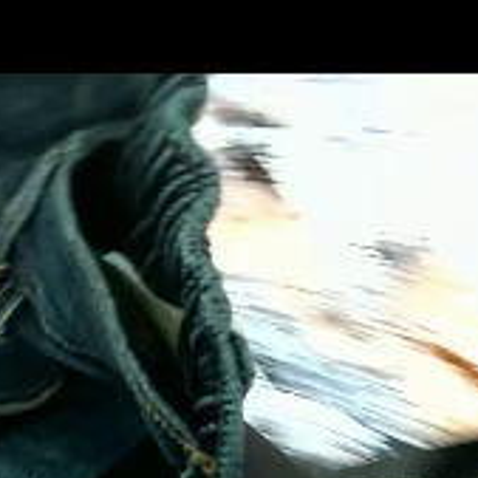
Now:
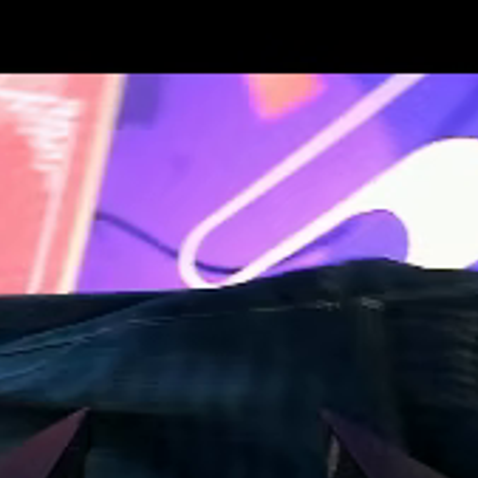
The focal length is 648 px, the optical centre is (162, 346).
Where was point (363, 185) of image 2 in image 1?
out of view
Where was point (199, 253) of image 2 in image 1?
out of view
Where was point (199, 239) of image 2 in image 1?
out of view
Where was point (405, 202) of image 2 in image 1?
out of view
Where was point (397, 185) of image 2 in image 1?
out of view
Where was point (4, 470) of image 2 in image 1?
on the gripper
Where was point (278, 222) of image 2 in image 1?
out of view
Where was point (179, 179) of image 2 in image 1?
out of view
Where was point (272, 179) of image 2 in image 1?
out of view
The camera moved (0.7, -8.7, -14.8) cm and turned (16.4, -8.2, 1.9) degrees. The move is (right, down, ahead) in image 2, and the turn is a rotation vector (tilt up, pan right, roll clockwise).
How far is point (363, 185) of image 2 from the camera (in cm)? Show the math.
Match in image 1: out of view, so can't triangulate
Estimated depth ~ 40.2 cm
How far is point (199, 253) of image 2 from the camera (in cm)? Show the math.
Match in image 1: out of view, so can't triangulate
Estimated depth ~ 45.1 cm
